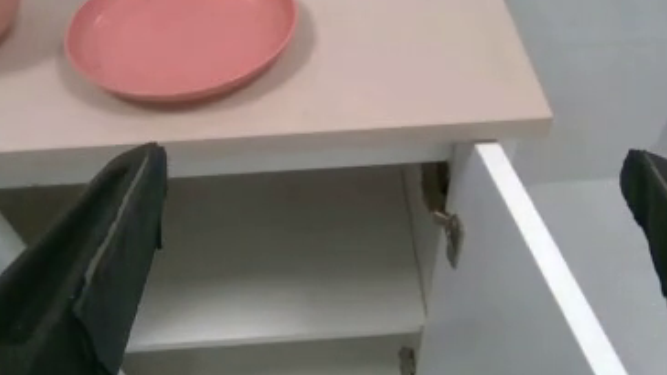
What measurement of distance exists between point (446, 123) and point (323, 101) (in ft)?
0.285

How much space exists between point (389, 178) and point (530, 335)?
0.458 metres

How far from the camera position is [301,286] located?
748 millimetres

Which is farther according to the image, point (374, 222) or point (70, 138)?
point (374, 222)

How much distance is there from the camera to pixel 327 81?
43.7cm

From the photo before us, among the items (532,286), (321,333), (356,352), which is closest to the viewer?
(532,286)

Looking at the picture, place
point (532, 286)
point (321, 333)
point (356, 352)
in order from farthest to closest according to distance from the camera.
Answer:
point (356, 352), point (321, 333), point (532, 286)

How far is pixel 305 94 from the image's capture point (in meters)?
0.428

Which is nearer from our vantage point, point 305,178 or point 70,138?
point 70,138

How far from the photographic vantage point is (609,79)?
1.184 metres

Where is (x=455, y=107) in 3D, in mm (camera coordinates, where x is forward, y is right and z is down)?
(420, 85, -57)

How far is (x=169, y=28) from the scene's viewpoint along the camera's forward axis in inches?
18.80

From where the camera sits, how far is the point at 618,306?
3.722 feet

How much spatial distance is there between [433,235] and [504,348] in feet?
0.650

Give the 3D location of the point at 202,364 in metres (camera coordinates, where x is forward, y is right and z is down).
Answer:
(0.977, -0.211, 0.286)

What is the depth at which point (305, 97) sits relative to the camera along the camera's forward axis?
425 millimetres

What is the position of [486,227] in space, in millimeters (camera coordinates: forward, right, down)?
(441, 112, 30)

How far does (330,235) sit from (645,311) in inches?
27.76

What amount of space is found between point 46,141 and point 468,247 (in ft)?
1.053

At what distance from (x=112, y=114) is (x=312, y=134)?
0.454 ft

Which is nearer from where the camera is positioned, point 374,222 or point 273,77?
point 273,77

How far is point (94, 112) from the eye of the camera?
1.369ft

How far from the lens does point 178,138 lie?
39.8 centimetres
